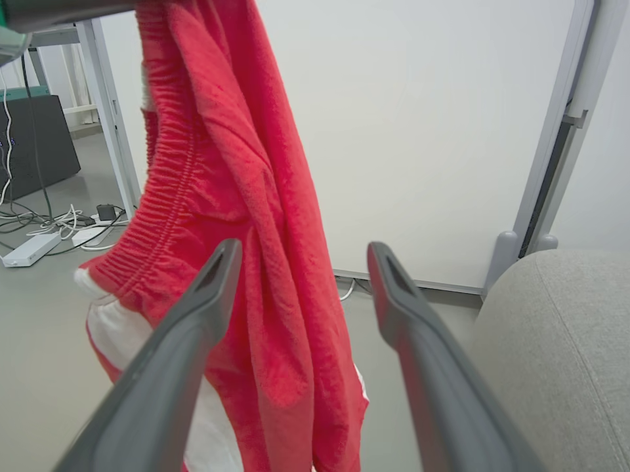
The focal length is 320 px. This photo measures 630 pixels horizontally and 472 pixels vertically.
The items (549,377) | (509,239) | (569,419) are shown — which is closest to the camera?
(569,419)

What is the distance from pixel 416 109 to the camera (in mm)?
639

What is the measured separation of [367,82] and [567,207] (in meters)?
0.49

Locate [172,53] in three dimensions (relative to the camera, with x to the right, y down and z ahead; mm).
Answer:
(-52, -66, 112)

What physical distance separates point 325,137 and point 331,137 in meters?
0.01

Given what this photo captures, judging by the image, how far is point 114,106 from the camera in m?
0.79

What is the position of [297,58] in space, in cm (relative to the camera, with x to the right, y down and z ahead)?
(-3.7, -36.2, 64.4)

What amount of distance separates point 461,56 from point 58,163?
7.236ft

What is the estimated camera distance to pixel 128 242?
0.12 meters

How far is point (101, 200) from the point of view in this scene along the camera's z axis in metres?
1.54

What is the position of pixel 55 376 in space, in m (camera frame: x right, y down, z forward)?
(-0.559, 0.304, 0.651)

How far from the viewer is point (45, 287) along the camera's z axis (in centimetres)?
92.4

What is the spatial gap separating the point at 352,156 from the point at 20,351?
90.0 centimetres

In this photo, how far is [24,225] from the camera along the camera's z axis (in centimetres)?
128.2

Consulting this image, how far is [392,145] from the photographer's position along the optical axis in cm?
68.2

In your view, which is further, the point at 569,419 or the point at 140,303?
the point at 569,419

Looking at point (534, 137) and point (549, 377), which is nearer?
point (549, 377)

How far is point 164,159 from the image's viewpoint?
11.6 cm

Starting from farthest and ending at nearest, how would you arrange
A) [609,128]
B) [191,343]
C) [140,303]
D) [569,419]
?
[609,128], [569,419], [140,303], [191,343]

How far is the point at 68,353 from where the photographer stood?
70.9 centimetres

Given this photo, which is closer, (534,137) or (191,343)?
(191,343)

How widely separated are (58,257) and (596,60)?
1.53 metres
